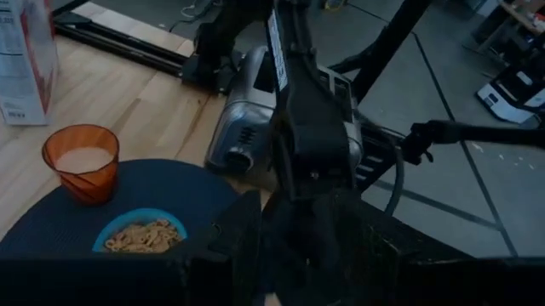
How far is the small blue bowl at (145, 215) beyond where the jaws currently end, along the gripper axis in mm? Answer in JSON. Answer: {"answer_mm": 263}
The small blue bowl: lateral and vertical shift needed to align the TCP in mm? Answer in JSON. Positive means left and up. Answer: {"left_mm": 207, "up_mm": -172}
